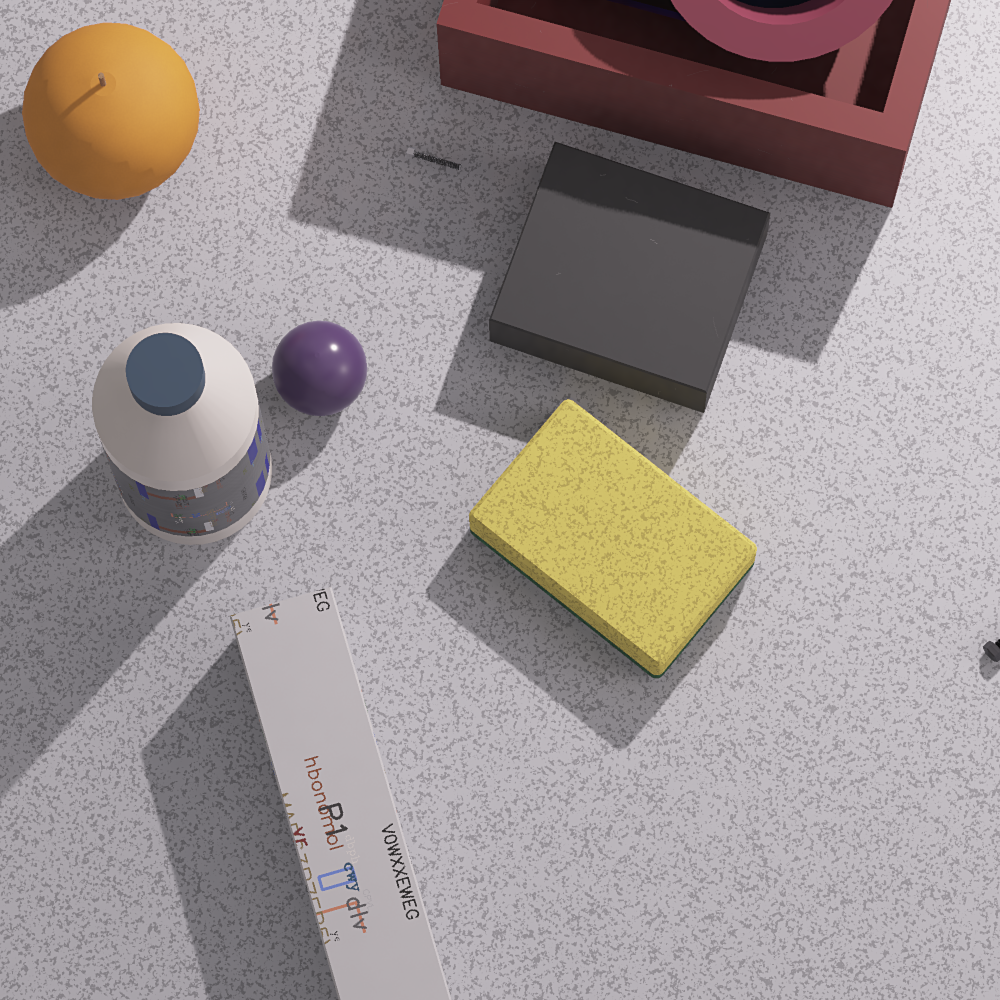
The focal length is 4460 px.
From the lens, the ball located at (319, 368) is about 1.8 m away.
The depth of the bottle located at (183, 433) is 1.7 m.
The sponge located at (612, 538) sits 1.8 m from the camera.
